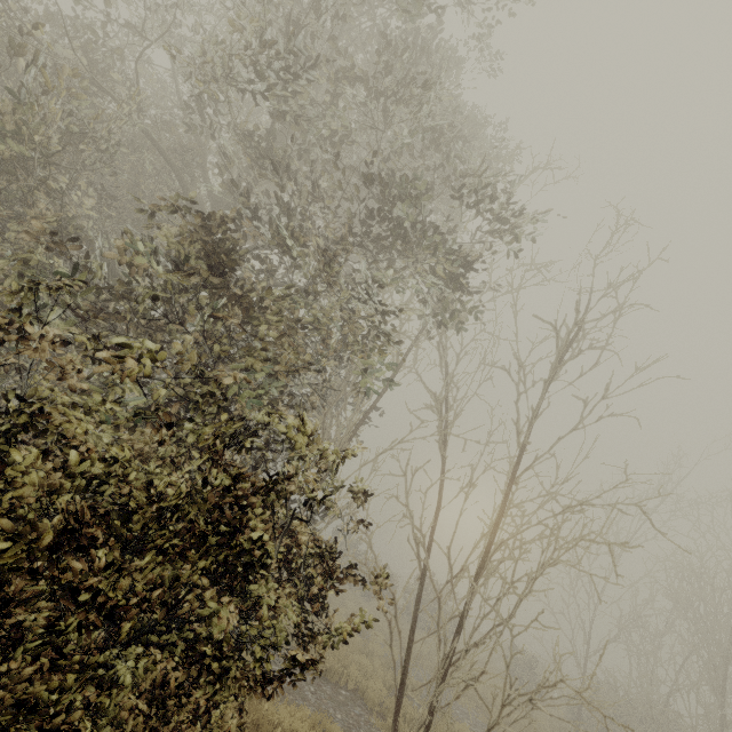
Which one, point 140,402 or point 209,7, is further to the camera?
point 209,7

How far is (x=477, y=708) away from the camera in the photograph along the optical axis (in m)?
15.1

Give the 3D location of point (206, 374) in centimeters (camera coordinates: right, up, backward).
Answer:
(-193, -10, -442)

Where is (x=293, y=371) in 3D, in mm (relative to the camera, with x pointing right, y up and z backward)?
(-986, -70, -4969)

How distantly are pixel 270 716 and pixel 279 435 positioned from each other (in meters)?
6.21

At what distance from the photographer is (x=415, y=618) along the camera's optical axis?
6547 mm

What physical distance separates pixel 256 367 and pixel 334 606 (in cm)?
1917

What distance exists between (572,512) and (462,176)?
608cm

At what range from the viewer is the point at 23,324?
245cm

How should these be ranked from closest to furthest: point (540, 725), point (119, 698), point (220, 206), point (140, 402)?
point (119, 698) < point (140, 402) < point (220, 206) < point (540, 725)

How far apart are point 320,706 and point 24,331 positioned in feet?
35.0

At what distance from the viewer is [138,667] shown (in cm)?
201

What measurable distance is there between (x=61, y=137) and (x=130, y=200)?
377 cm

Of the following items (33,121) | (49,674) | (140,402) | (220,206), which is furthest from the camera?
(220,206)

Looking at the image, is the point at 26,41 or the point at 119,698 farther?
the point at 26,41

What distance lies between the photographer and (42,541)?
145 cm

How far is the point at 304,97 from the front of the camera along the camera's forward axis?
739 centimetres

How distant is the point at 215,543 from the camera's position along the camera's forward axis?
2.30 m

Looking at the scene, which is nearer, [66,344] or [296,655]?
[296,655]

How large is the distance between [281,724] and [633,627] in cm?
1932

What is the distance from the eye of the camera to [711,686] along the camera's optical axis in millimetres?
14789

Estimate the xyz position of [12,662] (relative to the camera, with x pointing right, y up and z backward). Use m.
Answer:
(-2.13, -1.79, -2.21)

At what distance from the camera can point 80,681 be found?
181 centimetres
